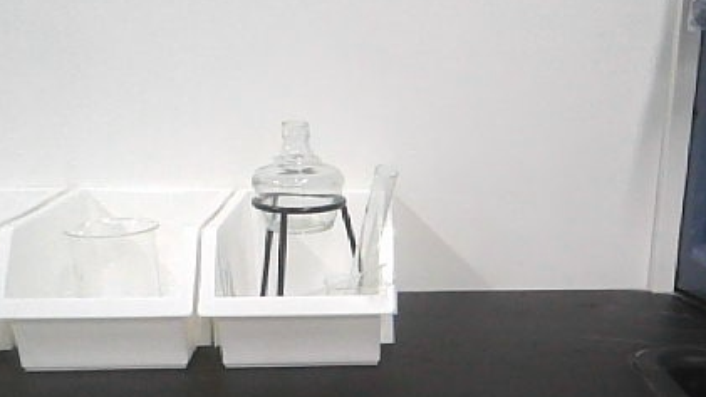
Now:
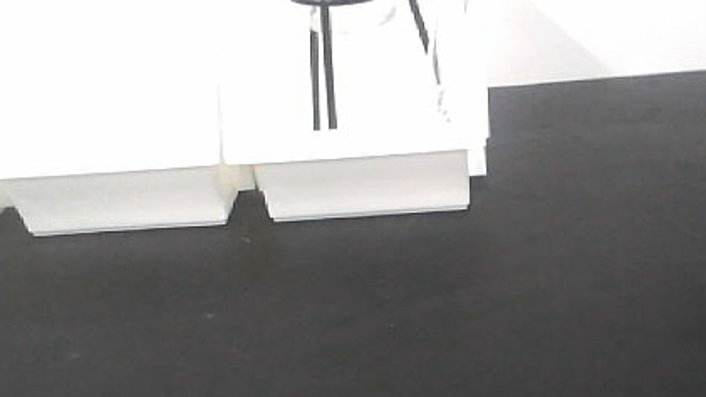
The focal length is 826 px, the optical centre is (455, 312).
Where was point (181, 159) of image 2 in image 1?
[162, 312]
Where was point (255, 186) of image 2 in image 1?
[212, 342]
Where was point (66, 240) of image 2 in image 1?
[52, 375]
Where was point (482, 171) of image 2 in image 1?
[390, 341]
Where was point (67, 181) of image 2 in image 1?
[66, 326]
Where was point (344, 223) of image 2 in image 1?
[281, 370]
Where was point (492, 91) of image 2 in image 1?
[401, 294]
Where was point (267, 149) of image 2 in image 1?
[229, 308]
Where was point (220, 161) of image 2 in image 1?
[192, 311]
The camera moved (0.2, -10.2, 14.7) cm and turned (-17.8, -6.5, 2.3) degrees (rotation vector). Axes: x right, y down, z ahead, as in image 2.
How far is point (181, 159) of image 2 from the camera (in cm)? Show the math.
Match in image 1: (162, 312)
Lens distortion: small
With the camera's turn undone = (162, 312) rotated by (17.8, 6.5, -2.3) degrees = (248, 62)
Disparity in y = 62 − 159 = -97 px
Pixels from centre = 62 − 312 = -250 px
Depth = (focal length × move down − pixels from centre × move ahead) / disparity = (826 × (-10.2) − (-250) × 14.7) / (-97) = (-8425.2 − (-3675)) / (-97) = -4750.2 / (-97) = 49.0 cm
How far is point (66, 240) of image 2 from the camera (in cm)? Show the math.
Match in image 1: (52, 375)
Lens distortion: small
With the camera's turn undone = (52, 375) rotated by (17.8, 6.5, -2.3) degrees = (153, 132)
Disparity in y = 132 − 240 = -108 px
Pixels from centre = 132 − 312 = -180 px
Depth = (focal length × move down − pixels from centre × move ahead) / disparity = (826 × (-10.2) − (-180) × 14.7) / (-108) = (-8425.2 − (-2646)) / (-108) = -5779.2 / (-108) = 53.5 cm
